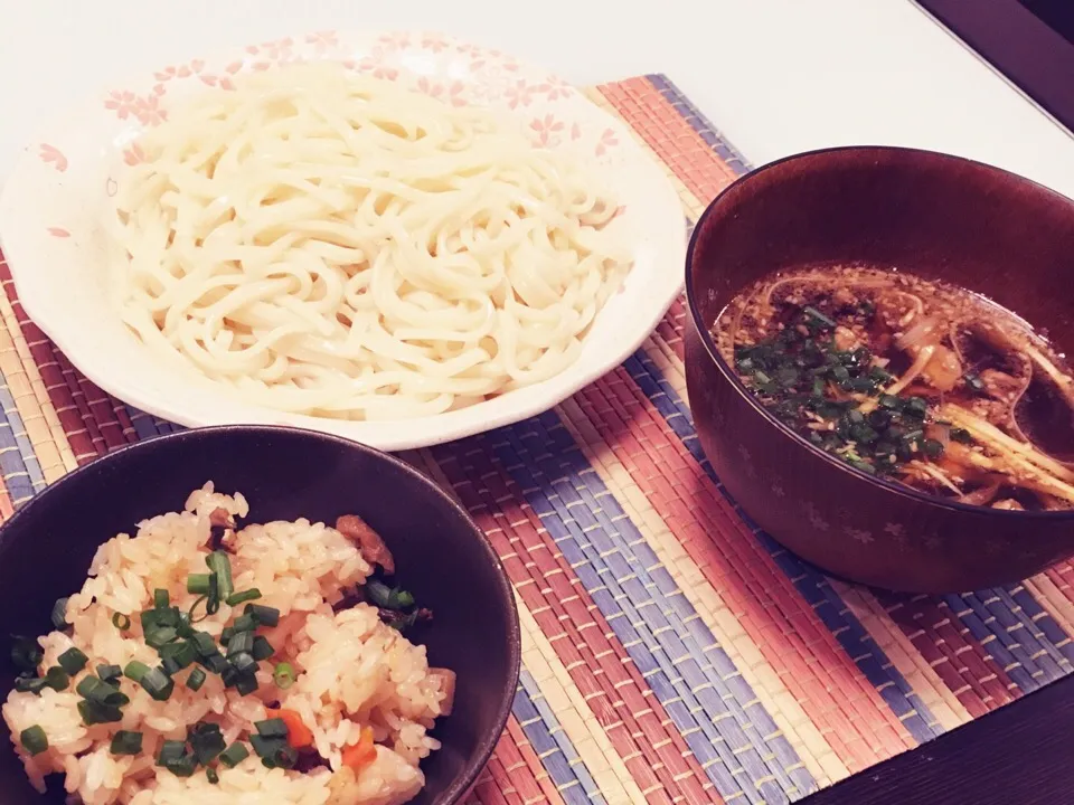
the white udon noodle distance from lens (inches): 20
